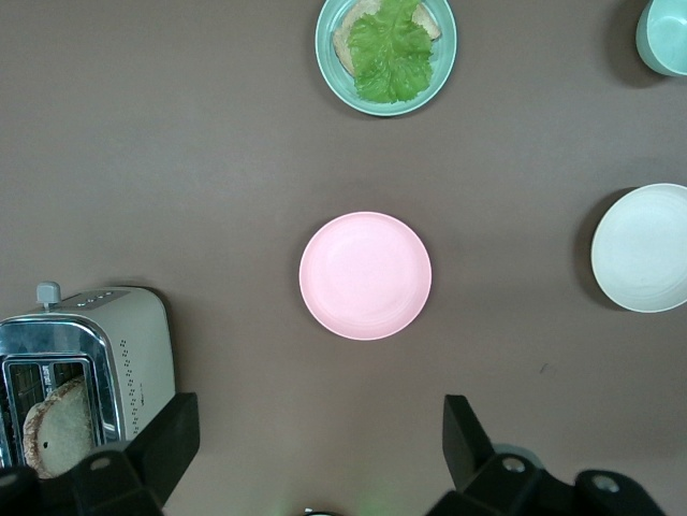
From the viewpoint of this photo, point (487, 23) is 59 cm away.
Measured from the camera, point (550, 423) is 69 cm away.
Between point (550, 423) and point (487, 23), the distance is 64 cm.
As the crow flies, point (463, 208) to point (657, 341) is 39 cm.
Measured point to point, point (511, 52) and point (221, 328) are 60 cm apart.
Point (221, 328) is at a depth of 66 cm.
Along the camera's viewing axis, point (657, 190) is 61 cm out.
